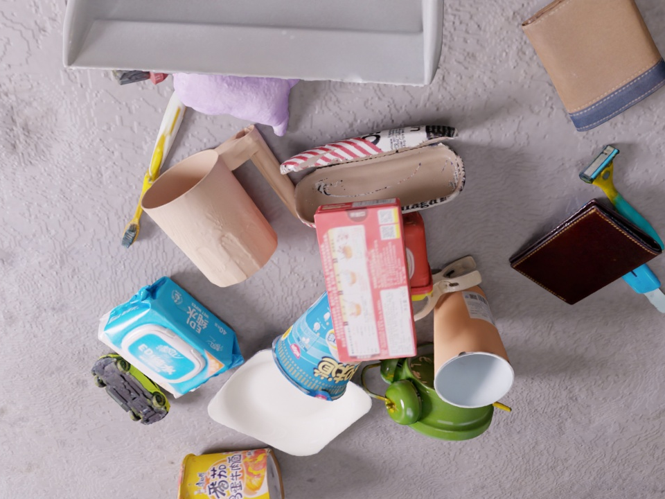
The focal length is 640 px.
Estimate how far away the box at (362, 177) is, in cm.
58.2
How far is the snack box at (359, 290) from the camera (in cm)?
58.3
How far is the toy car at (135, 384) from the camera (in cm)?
76.3
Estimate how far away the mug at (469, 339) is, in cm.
66.5
